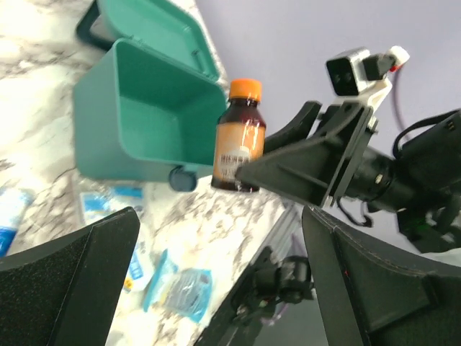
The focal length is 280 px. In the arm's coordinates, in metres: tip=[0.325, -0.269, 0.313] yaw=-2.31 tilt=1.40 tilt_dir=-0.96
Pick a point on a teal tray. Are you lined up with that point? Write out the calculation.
Teal tray: at (149, 104)
Going straight down, the gripper lands at: (25, 260)
Offset right in the picture: about 0.121 m
Offset up in the picture: about 0.286 m
Picture right, in the arm's axes = (cos(yaw), sin(yaw)) = (cos(-2.31), sin(-2.31)) = (-0.674, -0.739)
Picture up, in the arm's axes = (-sin(yaw), cos(yaw)) = (0.739, -0.674)
Move = offset right * picture right + offset up * picture up = 0.121 * (-0.674, -0.739) + 0.286 * (0.739, -0.674) = (0.130, -0.282) m
Target = tip + move = (0.325, -0.269) + (0.130, -0.282) = (0.455, -0.551) m
Length of the move = sqrt(0.130^2 + (-0.282)^2) = 0.311 m
Lined up (within 0.02 m)? 0.311 >= 0.02, so no
